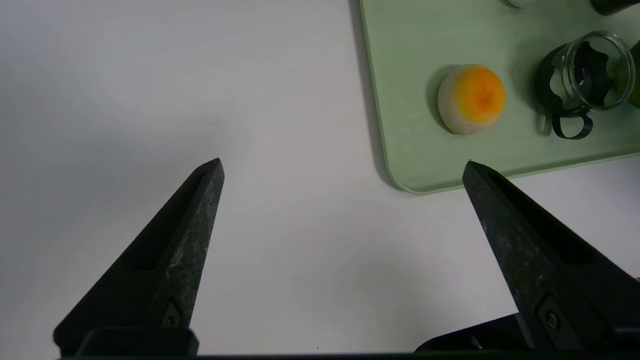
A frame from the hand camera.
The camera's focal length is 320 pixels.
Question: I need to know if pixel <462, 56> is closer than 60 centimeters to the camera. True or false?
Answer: True.

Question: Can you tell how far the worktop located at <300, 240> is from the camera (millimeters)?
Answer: 287 millimeters.

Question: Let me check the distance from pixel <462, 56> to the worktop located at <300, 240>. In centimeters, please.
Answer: 24.6 centimeters.

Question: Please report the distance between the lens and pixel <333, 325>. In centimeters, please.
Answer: 29.1 centimeters.

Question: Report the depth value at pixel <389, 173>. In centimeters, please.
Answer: 29.6 centimeters.

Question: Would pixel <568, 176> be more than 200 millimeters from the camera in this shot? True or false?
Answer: True.

